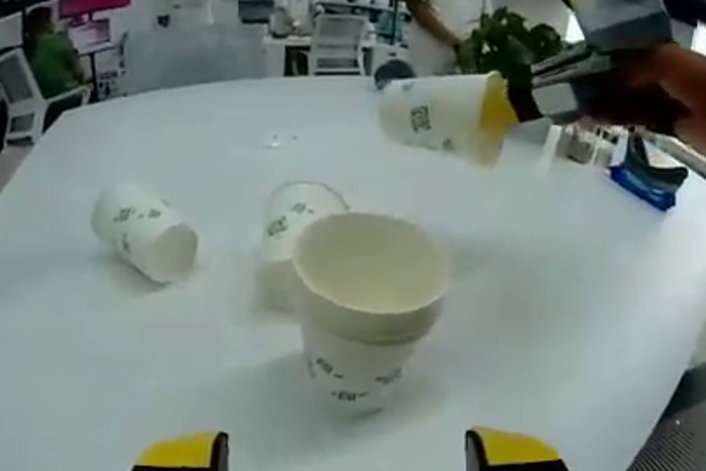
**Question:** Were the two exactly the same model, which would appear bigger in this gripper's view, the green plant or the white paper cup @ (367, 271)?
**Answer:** The white paper cup

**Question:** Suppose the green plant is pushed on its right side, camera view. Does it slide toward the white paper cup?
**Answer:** Yes

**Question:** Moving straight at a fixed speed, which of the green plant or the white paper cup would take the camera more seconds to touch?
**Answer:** The green plant

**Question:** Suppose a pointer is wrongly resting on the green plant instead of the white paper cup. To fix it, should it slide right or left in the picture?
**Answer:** Left

